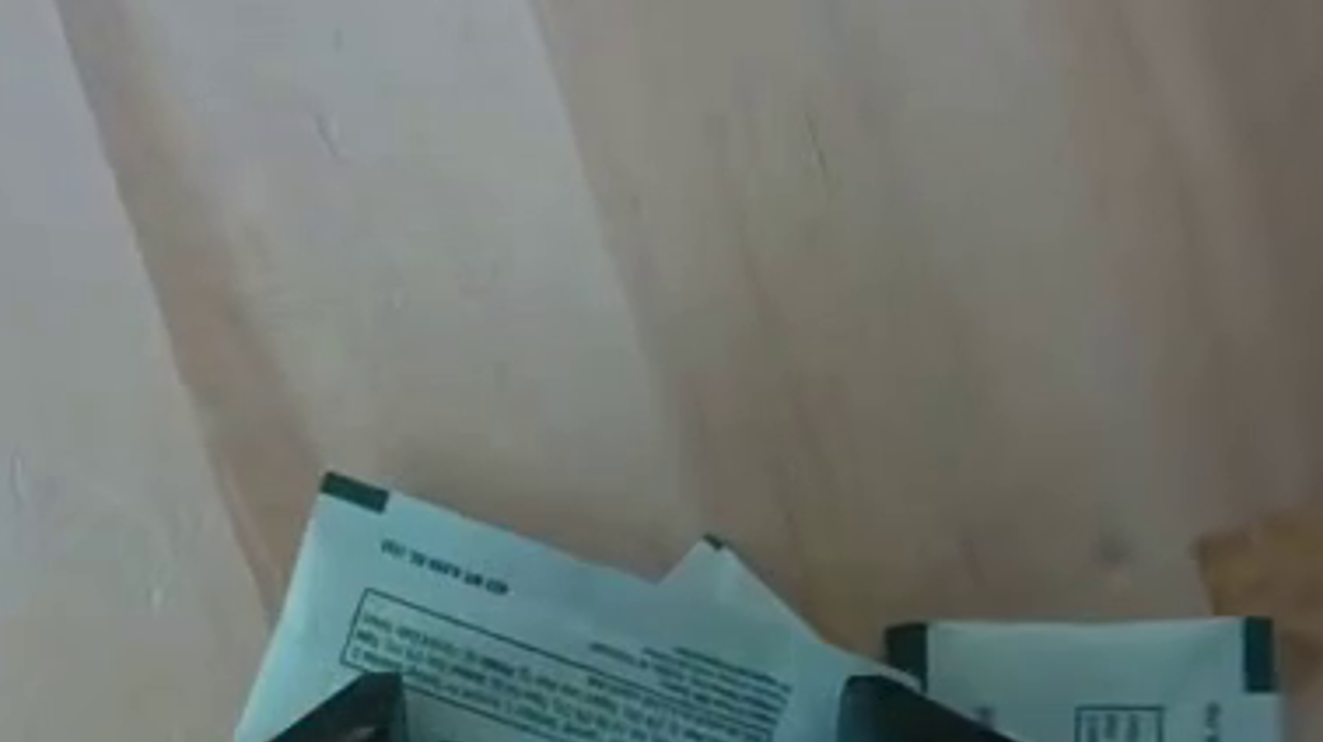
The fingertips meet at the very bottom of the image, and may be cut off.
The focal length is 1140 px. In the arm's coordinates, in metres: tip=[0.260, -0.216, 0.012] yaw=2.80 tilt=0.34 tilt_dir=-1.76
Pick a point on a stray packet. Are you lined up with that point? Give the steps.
Stray packet: at (1139, 705)
Spot straight below the gripper: (628, 721)
Error right in the image ~ 0.049 m
Error up in the image ~ 0.002 m
Image right, in the arm's axes = (cos(yaw), sin(yaw)) = (cos(2.80), sin(2.80)) = (-0.942, 0.335)
Image up, in the arm's axes = (-sin(yaw), cos(yaw)) = (-0.335, -0.942)
Move = error right * image right + error up * image up = 0.049 * (-0.942, 0.335) + 0.002 * (-0.335, -0.942) = (-0.047, 0.015) m
Target = tip + move = (0.260, -0.216) + (-0.047, 0.015) = (0.213, -0.201) m
Length of the move = sqrt((-0.047)**2 + 0.015**2) = 0.049 m
Lined up (within 0.02 m)? 0.049 >= 0.02, so no
